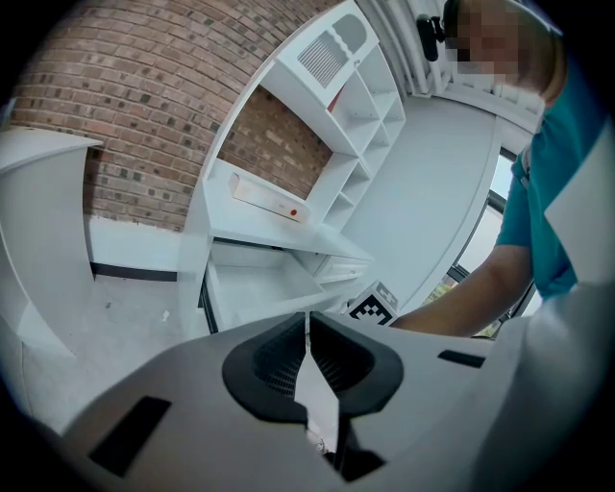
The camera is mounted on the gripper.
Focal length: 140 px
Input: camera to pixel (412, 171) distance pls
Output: 107.0 cm
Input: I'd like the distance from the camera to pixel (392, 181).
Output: 117.3 cm
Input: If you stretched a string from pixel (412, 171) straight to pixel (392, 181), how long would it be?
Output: 21.4 cm
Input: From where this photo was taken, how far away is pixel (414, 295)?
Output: 98.1 cm
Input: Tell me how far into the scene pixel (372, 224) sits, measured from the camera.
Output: 124.7 cm
